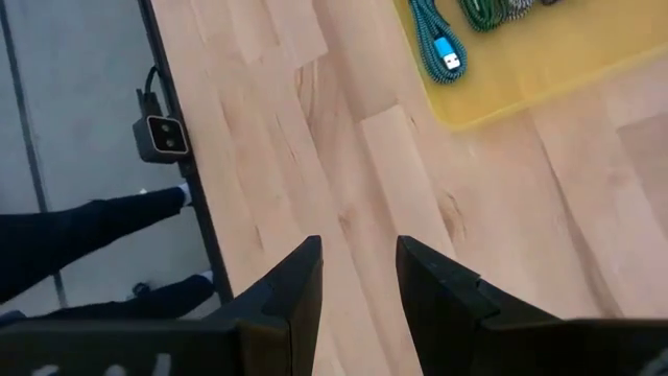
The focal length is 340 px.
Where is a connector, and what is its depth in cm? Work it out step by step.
Position in the image: (444, 47)
Opposite edges: (438, 39), (455, 68)
Size in pixels = √((455 - 438)² + (68 - 39)²) = 34 px
True size ≈ 3.0 cm
Depth = focal length × true size / size in pixels = 340 × 3.0 / 34 = 30.0 cm
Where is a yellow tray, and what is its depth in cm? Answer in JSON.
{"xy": [578, 38], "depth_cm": 26.0}
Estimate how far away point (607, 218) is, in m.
0.254
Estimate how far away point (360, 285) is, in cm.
32.6
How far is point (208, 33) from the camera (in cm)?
39.4
